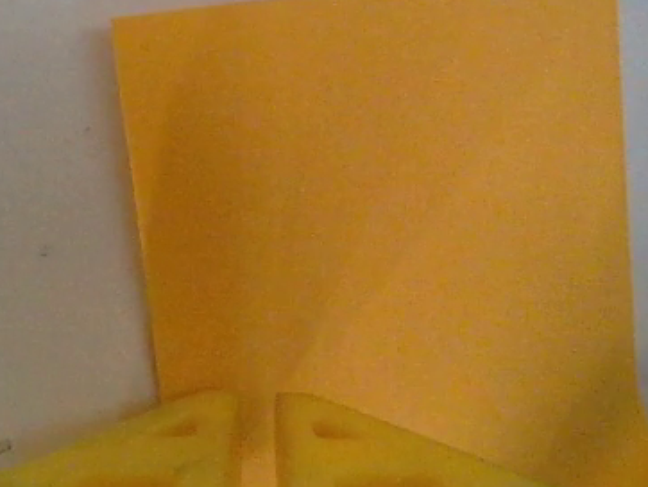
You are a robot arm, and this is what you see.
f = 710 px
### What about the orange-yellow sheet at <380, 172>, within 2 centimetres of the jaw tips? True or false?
False

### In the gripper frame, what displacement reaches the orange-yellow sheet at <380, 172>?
Right 1.8 centimetres, up 2.6 centimetres, forward 2.3 centimetres

